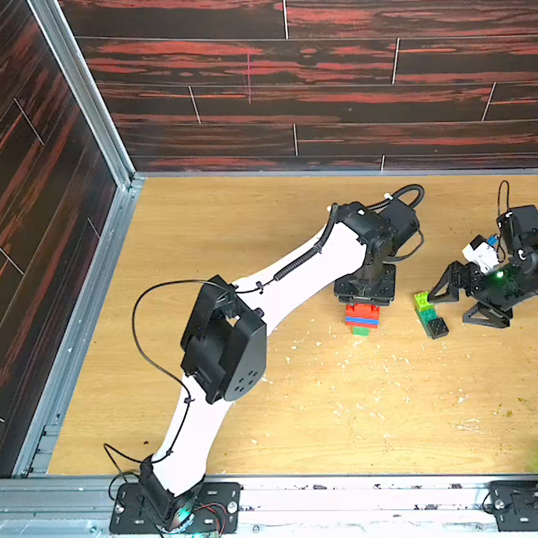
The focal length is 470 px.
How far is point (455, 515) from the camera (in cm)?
75.9
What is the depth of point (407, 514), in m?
0.760
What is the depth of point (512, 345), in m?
0.927
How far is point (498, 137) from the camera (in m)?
1.178
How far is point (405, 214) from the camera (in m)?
0.714
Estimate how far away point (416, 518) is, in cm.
75.0
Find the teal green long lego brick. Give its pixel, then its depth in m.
(425, 315), 0.951 m
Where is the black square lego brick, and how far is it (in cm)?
(438, 327), 91.3 cm
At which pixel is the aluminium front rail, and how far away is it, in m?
(22, 517), 0.742 m
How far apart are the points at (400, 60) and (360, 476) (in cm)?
80.2
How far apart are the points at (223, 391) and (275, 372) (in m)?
0.387
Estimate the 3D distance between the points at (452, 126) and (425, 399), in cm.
62.9
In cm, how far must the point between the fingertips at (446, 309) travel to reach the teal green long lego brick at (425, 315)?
11.7
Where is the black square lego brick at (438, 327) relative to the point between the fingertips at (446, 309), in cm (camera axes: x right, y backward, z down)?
0.1, -7.3, 4.9
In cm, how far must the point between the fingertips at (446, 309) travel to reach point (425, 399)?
17.5
